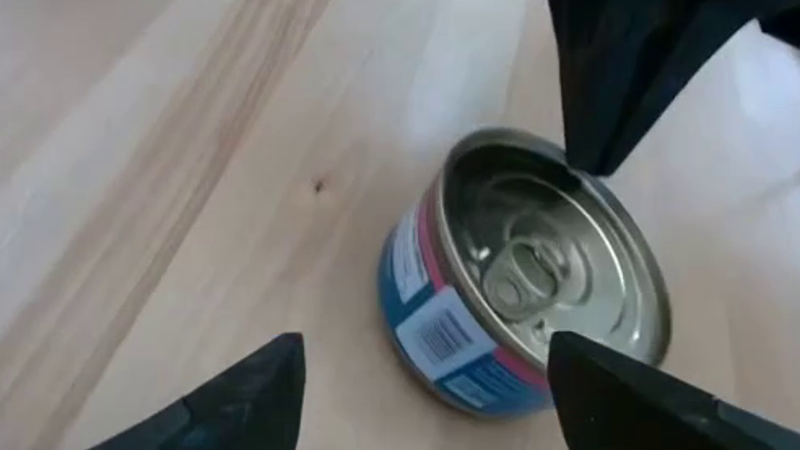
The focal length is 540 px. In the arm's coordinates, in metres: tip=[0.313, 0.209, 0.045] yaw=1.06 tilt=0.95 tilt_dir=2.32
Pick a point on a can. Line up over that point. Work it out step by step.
Can: at (522, 298)
Spot straight below the gripper: (336, 429)
Gap right in the picture ≈ 0.040 m
Gap up in the picture ≈ 0.031 m
Picture right, in the arm's axes = (cos(yaw), sin(yaw)) = (cos(1.06), sin(1.06)) = (0.489, 0.872)
Picture up, in the arm's axes = (-sin(yaw), cos(yaw)) = (-0.872, 0.489)
Move = gap right × picture right + gap up × picture up = 0.040 × (0.489, 0.872) + 0.031 × (-0.872, 0.489) = (-0.007, 0.050) m
Target = tip + move = (0.313, 0.209) + (-0.007, 0.050) = (0.306, 0.259) m
Length of the move = √((-0.007)² + 0.050²) = 0.050 m
Lined up to begin with (within 0.02 m)? 0.050 ≥ 0.02, so no
